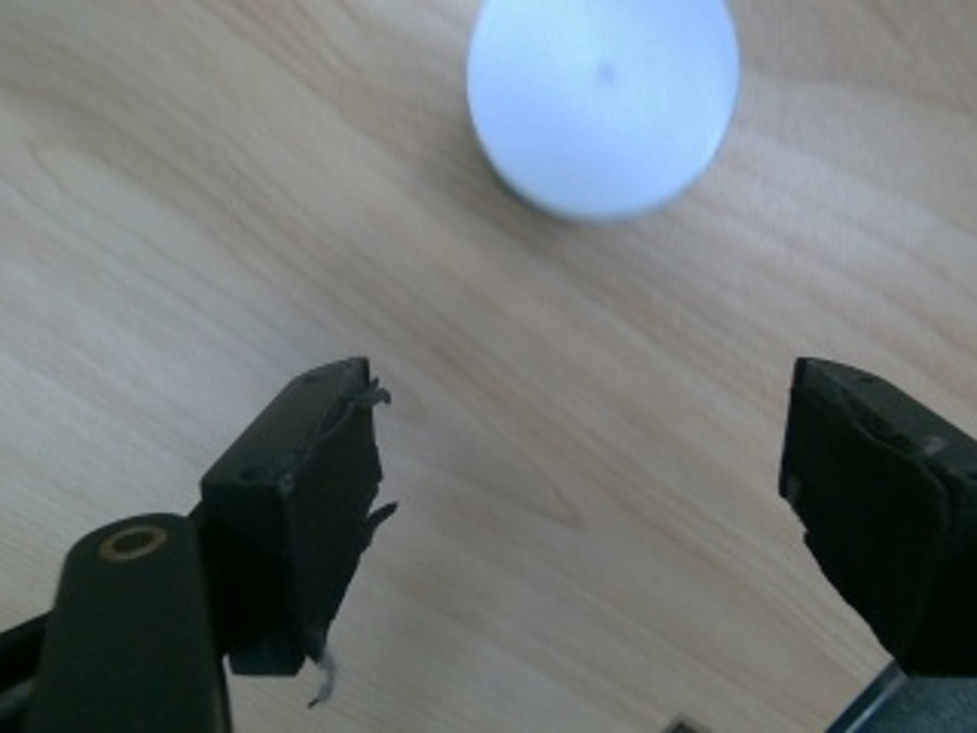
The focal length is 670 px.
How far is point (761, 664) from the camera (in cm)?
18.3
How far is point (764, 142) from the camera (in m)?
0.149
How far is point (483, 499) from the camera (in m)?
0.167
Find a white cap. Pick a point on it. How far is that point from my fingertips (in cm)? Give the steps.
Where the fingertips would meet: pixel (579, 404), depth ≈ 11.2 cm
White cap: pixel (602, 77), depth ≈ 9.5 cm
Ahead = object depth - fingertip depth = 9.5 - 11.2 = -1.7 cm
Right of the fingertips ≈ 0.2 cm
Down from the fingertips ≈ -4.8 cm
Distance = √(ahead² + right² + down²) = √((-1.7)² + 0.2² + (-4.8)²) = 5.1 cm
